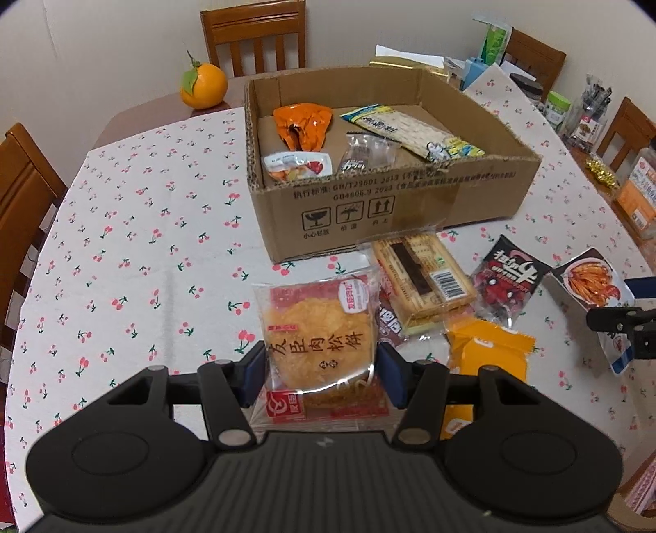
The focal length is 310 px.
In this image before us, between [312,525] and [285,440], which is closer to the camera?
[312,525]

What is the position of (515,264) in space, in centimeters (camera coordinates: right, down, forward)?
(15.9, -0.9, 21.8)

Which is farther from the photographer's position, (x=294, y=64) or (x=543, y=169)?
(x=294, y=64)

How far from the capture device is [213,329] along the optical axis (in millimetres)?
211

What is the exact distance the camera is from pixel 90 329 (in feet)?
0.675

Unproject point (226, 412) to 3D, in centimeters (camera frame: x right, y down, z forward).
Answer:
(-2.5, 3.5, 7.0)

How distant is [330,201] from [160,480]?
18.4 centimetres

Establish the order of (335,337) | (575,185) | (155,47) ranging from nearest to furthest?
(335,337), (575,185), (155,47)

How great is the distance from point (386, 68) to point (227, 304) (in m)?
0.367

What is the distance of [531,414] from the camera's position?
5.9 cm

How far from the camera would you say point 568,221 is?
28.0cm

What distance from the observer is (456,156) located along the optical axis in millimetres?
278

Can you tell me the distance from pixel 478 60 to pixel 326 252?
0.521 m

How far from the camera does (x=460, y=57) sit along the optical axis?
110.7 centimetres

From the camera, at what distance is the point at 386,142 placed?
28.5 centimetres

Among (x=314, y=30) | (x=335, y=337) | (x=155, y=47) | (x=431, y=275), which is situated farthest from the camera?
(x=314, y=30)

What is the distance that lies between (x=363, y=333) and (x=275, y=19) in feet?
3.911

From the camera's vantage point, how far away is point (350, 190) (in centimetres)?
19.6

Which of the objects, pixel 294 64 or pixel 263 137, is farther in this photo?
pixel 294 64

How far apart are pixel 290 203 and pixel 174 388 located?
13.7 cm

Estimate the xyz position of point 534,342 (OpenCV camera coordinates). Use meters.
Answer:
(0.154, 0.050, 0.182)

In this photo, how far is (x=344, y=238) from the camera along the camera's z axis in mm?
235

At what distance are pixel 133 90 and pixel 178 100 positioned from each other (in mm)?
802
